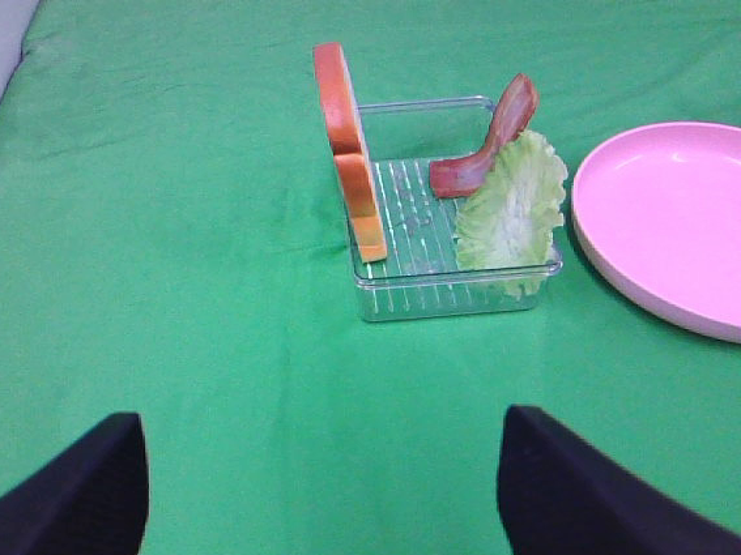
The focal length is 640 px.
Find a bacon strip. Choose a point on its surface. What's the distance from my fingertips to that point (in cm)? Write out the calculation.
Where the fingertips would meet: pixel (320, 454), depth ~ 12.1 cm
Bacon strip: pixel (455, 176), depth ~ 53.1 cm
Forward = object depth - fingertip depth = 53.1 - 12.1 = 41.0 cm
Right of the fingertips ~ 11.1 cm
Down from the fingertips ~ -12.1 cm
Straight-line distance = sqrt(forward**2 + right**2 + down**2) = sqrt(41.0**2 + 11.1**2 + (-12.1)**2) = 44.2 cm
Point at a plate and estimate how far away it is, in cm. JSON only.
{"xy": [658, 190], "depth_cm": 50.7}
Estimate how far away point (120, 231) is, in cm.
50.9
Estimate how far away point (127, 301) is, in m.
0.46
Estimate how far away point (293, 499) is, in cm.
36.5
